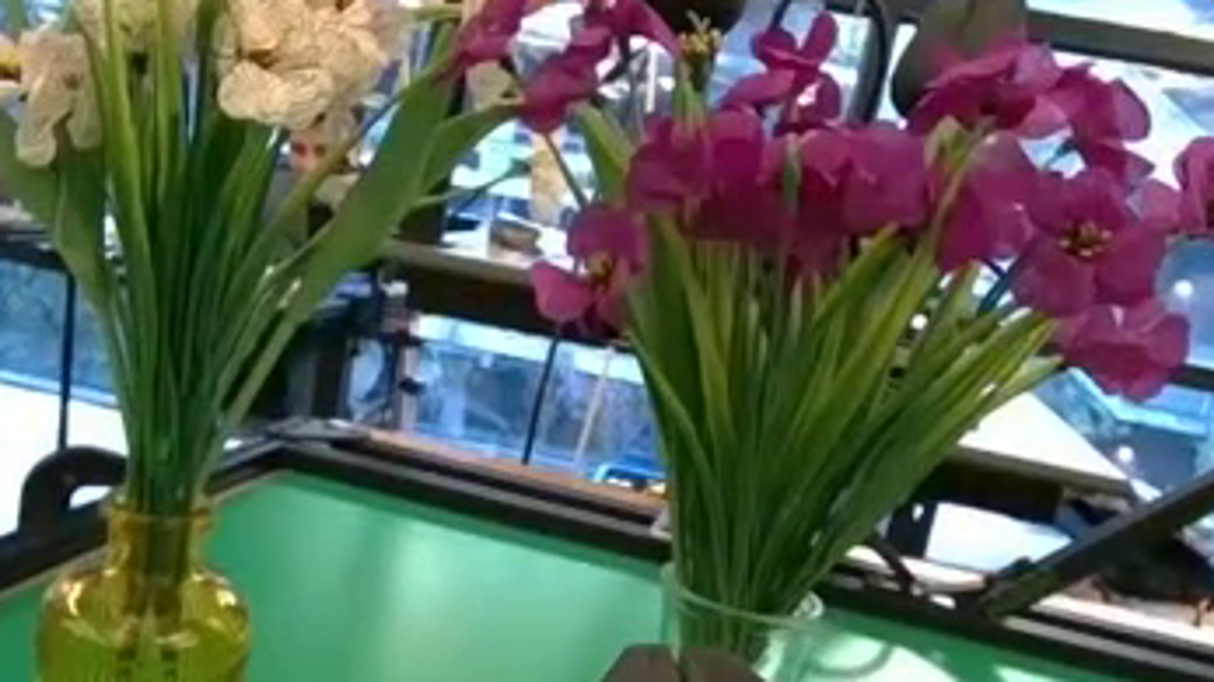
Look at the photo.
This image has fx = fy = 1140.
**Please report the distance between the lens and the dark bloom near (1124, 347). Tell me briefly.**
The dark bloom near (1124, 347) sits 26.6cm from the camera.

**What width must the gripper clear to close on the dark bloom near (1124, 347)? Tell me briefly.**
Side to side, the width of the dark bloom near (1124, 347) is about 2.5cm.

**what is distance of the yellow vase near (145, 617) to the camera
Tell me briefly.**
Measured from the camera, the yellow vase near (145, 617) is 33.7cm away.

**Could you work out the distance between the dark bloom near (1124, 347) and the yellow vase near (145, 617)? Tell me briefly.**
The 3D distance between the dark bloom near (1124, 347) and the yellow vase near (145, 617) comes to 27.6cm.

